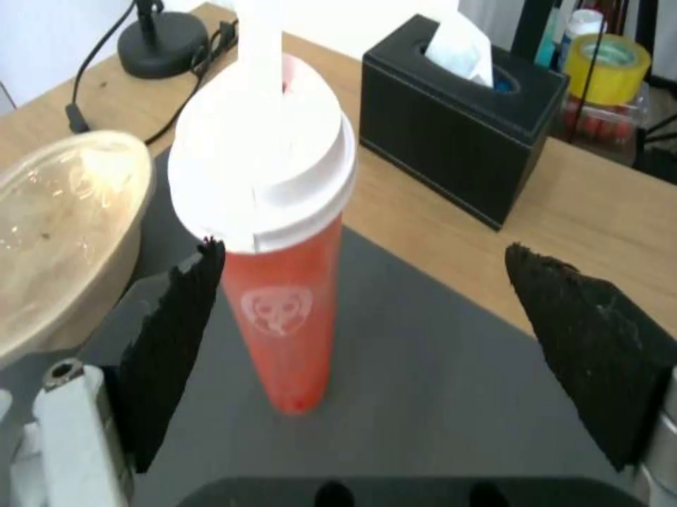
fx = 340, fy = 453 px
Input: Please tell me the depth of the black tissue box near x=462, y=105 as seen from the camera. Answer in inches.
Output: 13.8 inches
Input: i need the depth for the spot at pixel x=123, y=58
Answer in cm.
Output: 53.1 centimetres
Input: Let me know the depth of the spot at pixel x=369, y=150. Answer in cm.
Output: 45.5 centimetres
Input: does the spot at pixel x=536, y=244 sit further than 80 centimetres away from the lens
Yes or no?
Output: No
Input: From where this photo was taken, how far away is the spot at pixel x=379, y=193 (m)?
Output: 0.413 metres
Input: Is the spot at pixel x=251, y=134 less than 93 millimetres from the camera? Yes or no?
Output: No
